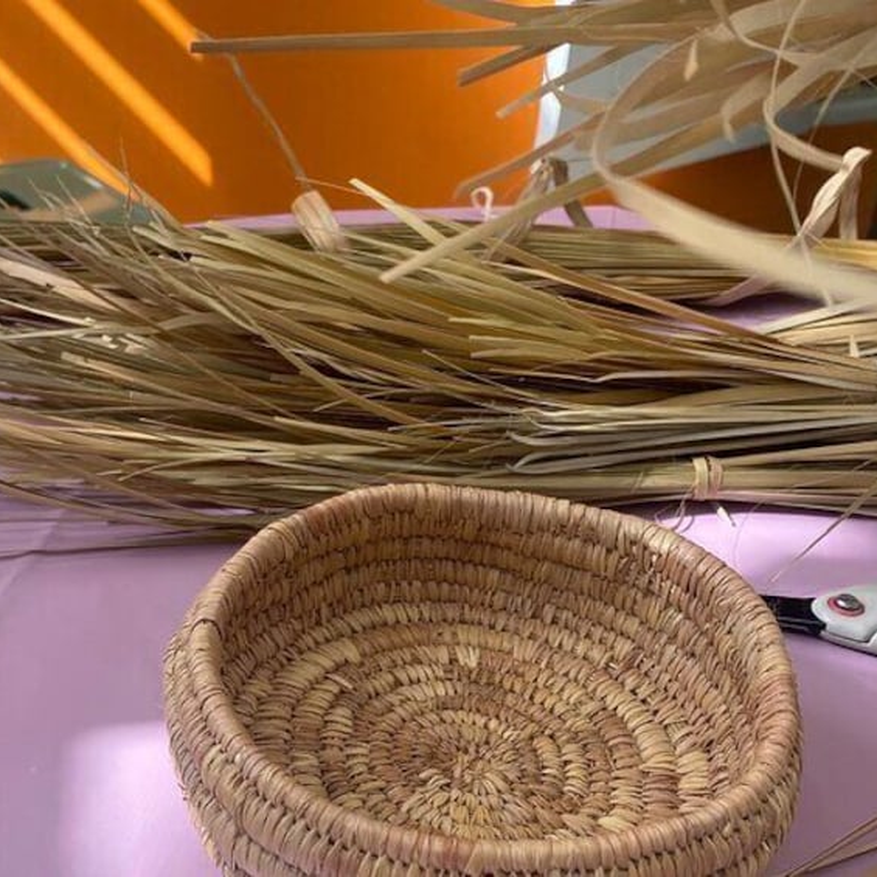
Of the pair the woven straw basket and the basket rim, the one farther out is the woven straw basket.
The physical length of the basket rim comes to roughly sixteen centimetres.
